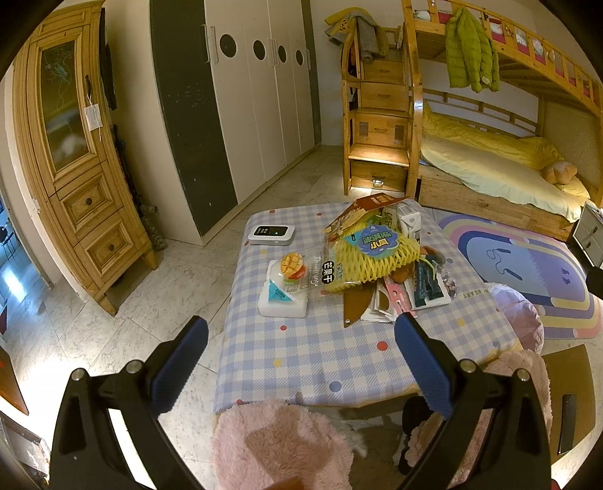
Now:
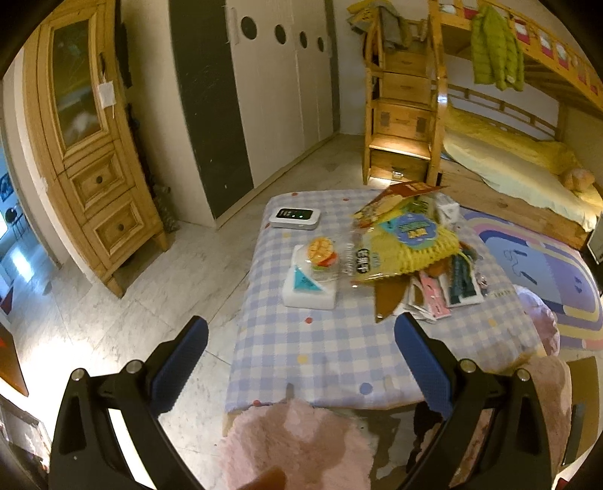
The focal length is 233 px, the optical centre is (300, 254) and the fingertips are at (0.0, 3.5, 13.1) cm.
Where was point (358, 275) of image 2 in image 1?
[325, 285]
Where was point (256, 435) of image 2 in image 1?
[237, 427]
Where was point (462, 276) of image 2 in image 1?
[426, 280]
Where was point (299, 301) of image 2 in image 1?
[274, 311]
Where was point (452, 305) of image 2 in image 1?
[417, 307]
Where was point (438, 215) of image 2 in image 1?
[400, 224]
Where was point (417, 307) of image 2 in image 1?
[382, 312]
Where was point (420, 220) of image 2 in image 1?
[382, 231]
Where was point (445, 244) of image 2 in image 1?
[405, 252]
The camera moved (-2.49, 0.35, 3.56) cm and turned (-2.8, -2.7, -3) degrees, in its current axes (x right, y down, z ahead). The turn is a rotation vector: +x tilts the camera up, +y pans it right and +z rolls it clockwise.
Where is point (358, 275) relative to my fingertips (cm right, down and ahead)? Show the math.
Match in image 1: (325, 285)
Lens distortion: too large to triangulate
Depth ≈ 26.5 cm
Right of the camera ≈ 6.8 cm
Down from the camera ≈ 2.4 cm
Offset = (right, down, depth) − fingertips = (6.8, 2.4, 26.5) − (0.0, 3.5, 13.1) = (6.8, -1.1, 13.4) cm
Would the fingertips close on that exact spot? no
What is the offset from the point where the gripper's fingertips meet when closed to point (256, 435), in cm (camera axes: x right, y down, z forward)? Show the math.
Match in image 1: (237, 427)
Lens distortion: large, but it has little effect on this depth
Corrected for the turn = (237, 427) rotated by (2.8, 2.7, 3) degrees = (242, 405)
Shift in y = 405 − 435 = -30 px
Pixels from centre = 405 − 254 = 151 px
Depth = (focal length × move down − pixels from centre × move ahead) / shift = (233 × 0.35 − 151 × 3.56) / (-30) = (81.55 − 537.56) / (-30) = -456.01 / (-30) = 15.2 cm
Right of the camera ≈ -3.8 cm
Down from the camera ≈ 15.5 cm
Offset = (right, down, depth) − fingertips = (-3.8, 15.5, 15.2) − (0.0, 3.5, 13.1) = (-3.8, 12.0, 2.1) cm
Would the fingertips close on that exact spot? no
